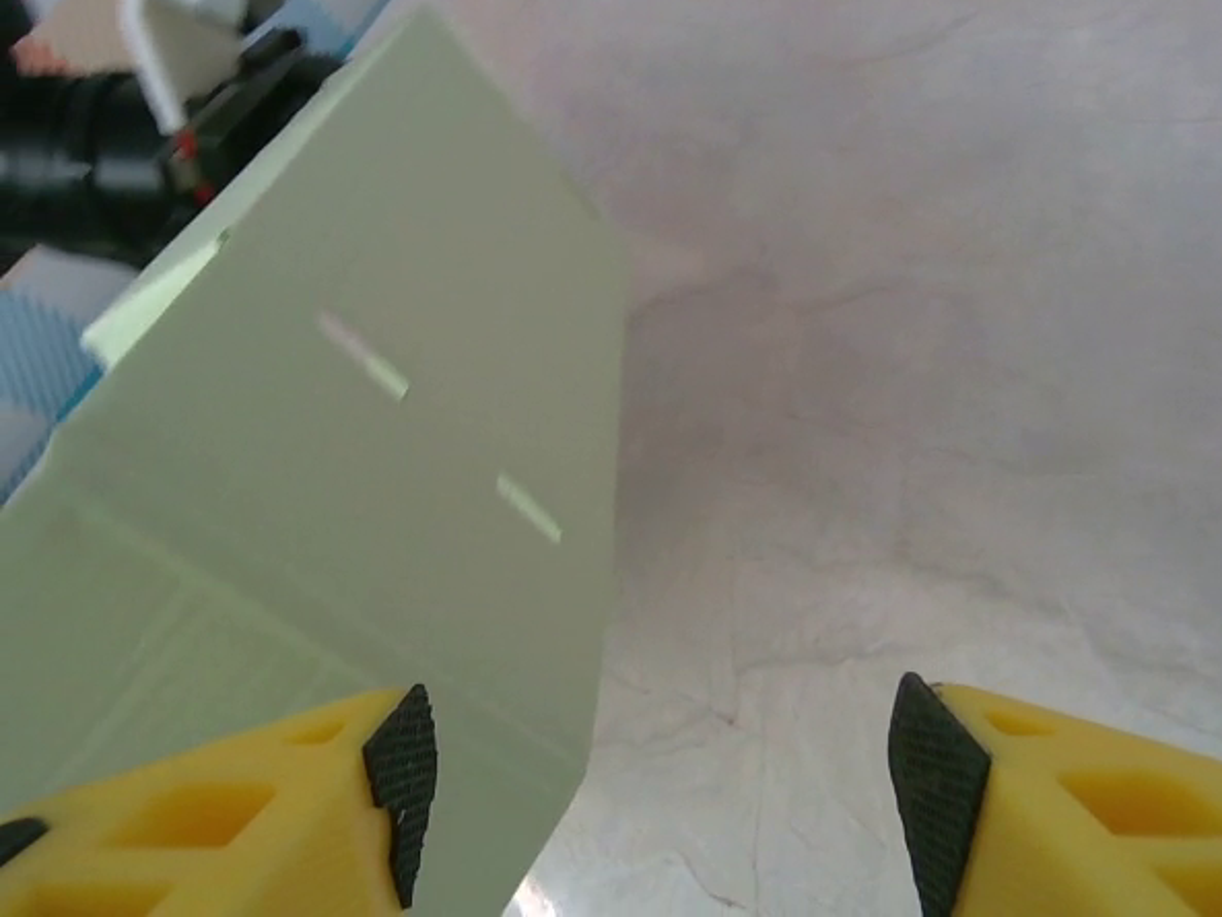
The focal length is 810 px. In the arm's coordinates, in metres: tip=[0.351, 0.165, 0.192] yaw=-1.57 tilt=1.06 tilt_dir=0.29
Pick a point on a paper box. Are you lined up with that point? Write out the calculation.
Paper box: at (326, 485)
Going straight down, the gripper lands at: (948, 829)
Offset right in the picture ≈ -0.056 m
Offset up in the picture ≈ 0.041 m
Picture right, in the arm's axes = (cos(yaw), sin(yaw)) = (cos(-1.57), sin(-1.57)) = (0.001, -1.000)
Picture up, in the arm's axes = (-sin(yaw), cos(yaw)) = (1.000, 0.001)
Move = offset right * picture right + offset up * picture up = -0.056 * (0.001, -1.000) + 0.041 * (1.000, 0.001) = (0.041, 0.056) m
Target = tip + move = (0.351, 0.165) + (0.041, 0.056) = (0.392, 0.221) m
Length of the move = sqrt(0.041^2 + 0.056^2) = 0.069 m
Lined up (within 0.02 m)? 0.069 >= 0.02, so no
